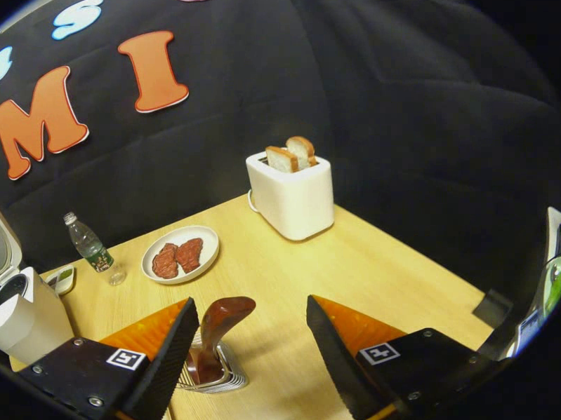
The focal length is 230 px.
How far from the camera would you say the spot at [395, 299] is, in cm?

27.2

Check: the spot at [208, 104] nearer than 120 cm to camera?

yes

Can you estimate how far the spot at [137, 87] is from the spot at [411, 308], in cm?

79.1

